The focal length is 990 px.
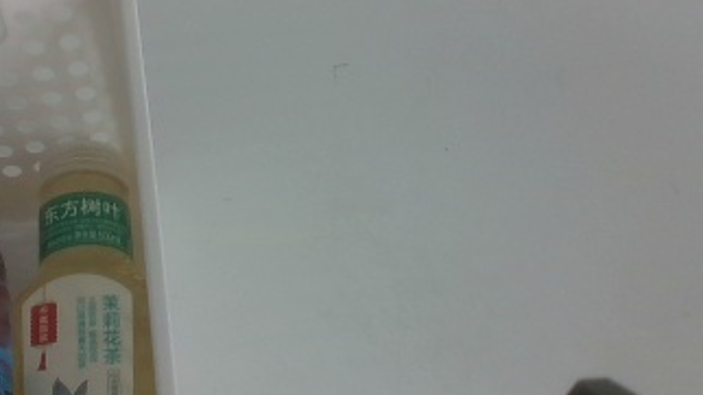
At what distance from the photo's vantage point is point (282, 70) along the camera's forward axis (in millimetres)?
523

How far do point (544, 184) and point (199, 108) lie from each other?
17.6 centimetres

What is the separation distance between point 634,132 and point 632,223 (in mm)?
53

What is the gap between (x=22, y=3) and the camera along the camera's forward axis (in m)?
0.360

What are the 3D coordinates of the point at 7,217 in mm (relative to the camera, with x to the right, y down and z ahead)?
(-166, 9, 463)

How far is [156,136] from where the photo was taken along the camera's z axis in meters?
0.498

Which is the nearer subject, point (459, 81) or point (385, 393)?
point (385, 393)

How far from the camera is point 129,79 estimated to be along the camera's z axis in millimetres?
331

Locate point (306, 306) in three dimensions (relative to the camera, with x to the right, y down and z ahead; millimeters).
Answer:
(-20, 50, 451)

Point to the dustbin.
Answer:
[110,81]

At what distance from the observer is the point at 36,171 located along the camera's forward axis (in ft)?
1.483

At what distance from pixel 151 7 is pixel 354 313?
0.216 metres

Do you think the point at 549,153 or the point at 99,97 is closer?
the point at 99,97

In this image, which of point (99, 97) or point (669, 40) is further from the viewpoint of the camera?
point (669, 40)

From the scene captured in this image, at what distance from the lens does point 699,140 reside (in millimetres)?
505

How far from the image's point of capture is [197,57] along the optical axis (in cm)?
52.6

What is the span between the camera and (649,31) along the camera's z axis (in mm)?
540

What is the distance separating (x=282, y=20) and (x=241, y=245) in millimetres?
141
